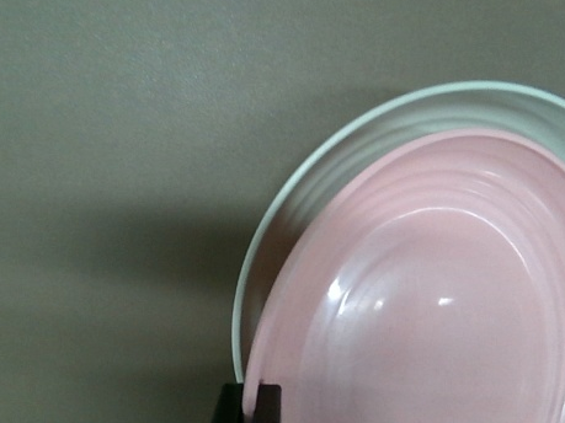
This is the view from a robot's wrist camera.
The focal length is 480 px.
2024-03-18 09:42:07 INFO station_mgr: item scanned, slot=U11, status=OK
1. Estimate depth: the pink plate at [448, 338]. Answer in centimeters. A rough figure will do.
18 centimeters
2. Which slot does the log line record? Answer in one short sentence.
The log line records slot U11.
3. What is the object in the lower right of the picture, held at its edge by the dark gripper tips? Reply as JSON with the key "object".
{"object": "plate"}
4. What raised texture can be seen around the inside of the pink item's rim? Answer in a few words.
Concentric curved ridges
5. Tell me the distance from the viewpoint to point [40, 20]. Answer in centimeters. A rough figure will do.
19 centimeters
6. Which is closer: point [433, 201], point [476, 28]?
point [433, 201]
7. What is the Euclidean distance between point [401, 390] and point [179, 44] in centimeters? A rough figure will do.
16 centimeters
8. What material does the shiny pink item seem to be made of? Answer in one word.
Plastic
